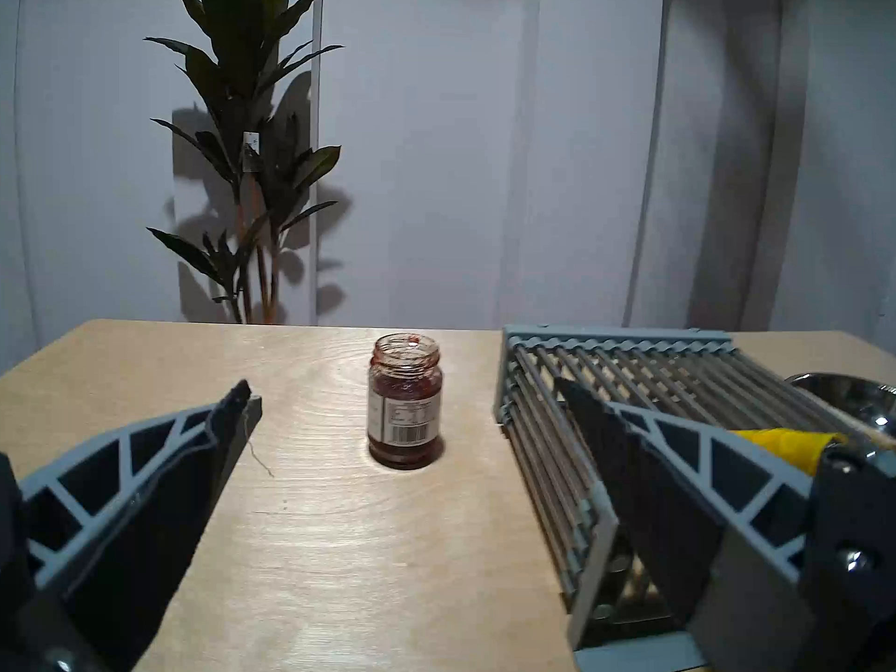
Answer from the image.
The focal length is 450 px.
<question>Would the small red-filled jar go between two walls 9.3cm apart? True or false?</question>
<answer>True.</answer>
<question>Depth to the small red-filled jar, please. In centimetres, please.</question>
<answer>32.9cm.</answer>
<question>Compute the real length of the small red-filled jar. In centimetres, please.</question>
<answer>10.5cm.</answer>
